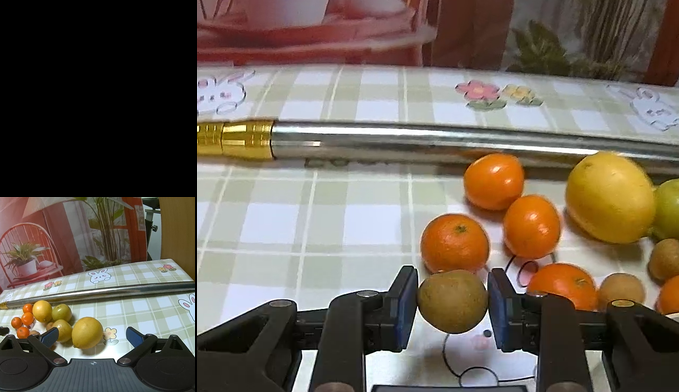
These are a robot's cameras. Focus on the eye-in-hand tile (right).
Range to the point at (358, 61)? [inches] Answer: 20.6 inches, roughly.
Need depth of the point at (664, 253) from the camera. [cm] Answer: Its depth is about 20.6 centimetres.
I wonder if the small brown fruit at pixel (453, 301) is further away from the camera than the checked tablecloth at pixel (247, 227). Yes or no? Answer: No
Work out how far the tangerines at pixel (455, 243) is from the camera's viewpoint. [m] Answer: The camera is 0.197 metres from the tangerines at pixel (455, 243).
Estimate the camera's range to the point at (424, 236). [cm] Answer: 20.4 centimetres from the camera.
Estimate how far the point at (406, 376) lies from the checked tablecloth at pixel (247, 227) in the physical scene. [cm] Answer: Best guess: 12.8 centimetres.
